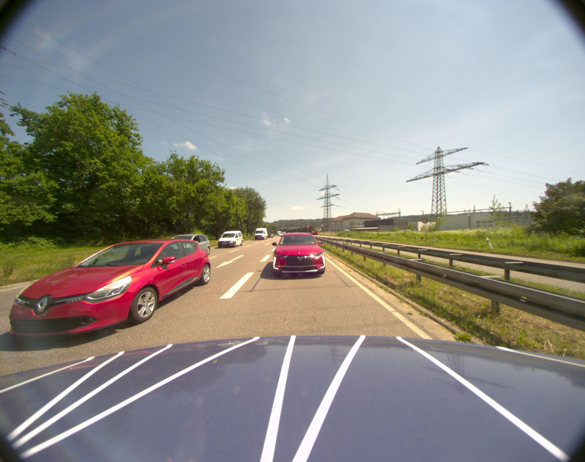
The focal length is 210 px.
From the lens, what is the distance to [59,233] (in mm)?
17961

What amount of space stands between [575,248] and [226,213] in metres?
34.4

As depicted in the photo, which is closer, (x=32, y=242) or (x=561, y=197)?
(x=32, y=242)

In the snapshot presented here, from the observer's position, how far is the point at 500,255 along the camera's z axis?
50.0 ft

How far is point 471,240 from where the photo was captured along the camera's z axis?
2363 centimetres

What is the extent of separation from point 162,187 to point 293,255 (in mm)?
18850

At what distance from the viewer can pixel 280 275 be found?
6553 millimetres

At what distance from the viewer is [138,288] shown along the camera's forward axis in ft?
11.7

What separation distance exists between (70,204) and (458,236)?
4011 centimetres

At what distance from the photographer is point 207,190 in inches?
878

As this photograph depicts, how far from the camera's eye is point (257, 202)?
53.5 m

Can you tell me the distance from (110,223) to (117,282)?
28.8 m

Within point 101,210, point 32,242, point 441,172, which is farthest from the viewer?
point 441,172

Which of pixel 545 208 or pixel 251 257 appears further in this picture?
pixel 545 208

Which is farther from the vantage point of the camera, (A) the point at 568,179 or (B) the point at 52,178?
(A) the point at 568,179

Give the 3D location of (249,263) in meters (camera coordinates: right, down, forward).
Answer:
(-2.36, 1.62, 11.10)

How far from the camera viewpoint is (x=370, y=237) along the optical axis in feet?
146

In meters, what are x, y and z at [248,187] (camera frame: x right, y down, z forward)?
(-11.87, -12.16, 54.17)

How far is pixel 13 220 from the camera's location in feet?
46.1

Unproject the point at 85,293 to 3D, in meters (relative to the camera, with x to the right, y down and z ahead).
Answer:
(-3.21, 0.93, 3.18)

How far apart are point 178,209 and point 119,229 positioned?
1187 cm

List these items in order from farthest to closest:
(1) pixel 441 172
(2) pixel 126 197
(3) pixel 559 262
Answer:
1. (1) pixel 441 172
2. (2) pixel 126 197
3. (3) pixel 559 262

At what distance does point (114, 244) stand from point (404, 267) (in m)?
27.3
